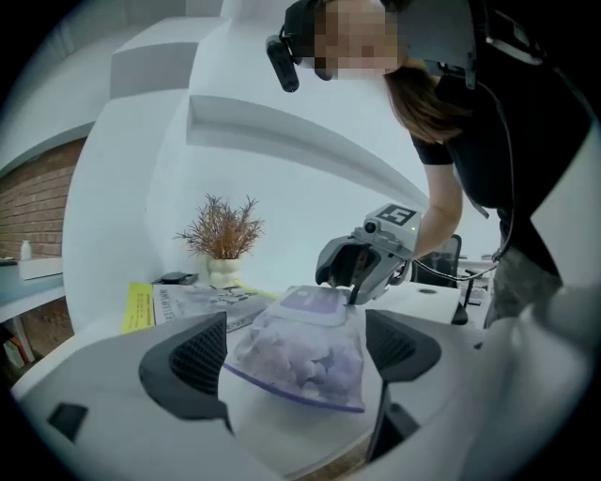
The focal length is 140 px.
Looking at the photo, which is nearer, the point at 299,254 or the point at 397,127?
the point at 299,254

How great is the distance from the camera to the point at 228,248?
0.38 metres

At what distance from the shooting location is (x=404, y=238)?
7.01 inches

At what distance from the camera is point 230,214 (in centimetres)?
35.8

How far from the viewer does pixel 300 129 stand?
61.6 cm

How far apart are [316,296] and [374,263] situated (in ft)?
0.26

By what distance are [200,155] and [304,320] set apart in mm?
749

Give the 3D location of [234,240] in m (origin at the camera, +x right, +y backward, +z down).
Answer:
(-0.186, -0.382, -0.003)

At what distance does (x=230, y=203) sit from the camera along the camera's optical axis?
573 millimetres

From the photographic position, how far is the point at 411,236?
6.63 inches

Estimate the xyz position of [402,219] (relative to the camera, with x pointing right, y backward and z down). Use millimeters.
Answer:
(156, -187, -34)

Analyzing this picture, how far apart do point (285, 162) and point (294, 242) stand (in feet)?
1.38

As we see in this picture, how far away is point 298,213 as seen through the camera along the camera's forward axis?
2.351 feet

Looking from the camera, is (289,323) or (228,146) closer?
(289,323)

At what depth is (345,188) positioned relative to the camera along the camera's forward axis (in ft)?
2.83

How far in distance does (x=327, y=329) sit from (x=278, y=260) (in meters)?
0.59

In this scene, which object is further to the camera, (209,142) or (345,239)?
(209,142)

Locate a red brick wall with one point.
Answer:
(33, 203)
